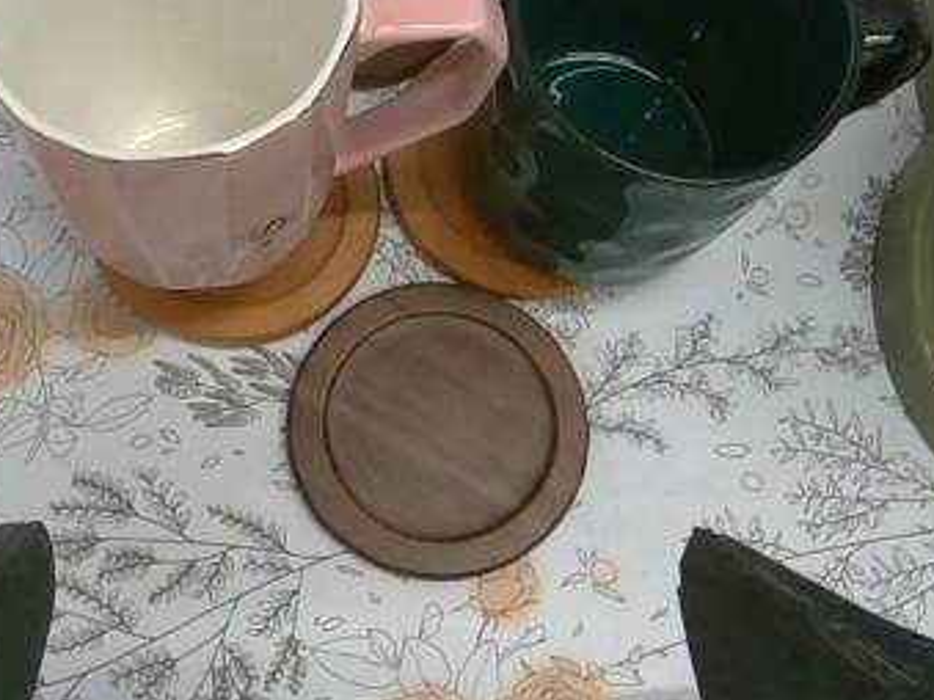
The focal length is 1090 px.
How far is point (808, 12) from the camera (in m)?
0.275
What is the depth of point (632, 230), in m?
0.281
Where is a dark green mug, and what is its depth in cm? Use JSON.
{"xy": [695, 37], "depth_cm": 31.7}
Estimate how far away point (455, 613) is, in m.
0.316
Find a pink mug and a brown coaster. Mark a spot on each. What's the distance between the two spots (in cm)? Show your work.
Pink mug: pixel (163, 9), depth ~ 25.7 cm
Brown coaster: pixel (439, 423), depth ~ 32.3 cm
Difference in the image plane ~ 12.0 cm
Depth difference = 32.3 - 25.7 = 6.6 cm
Total distance = sqrt(difference in the image plane**2 + depth difference**2) = sqrt(12.0**2 + 6.6**2) = 13.7 cm
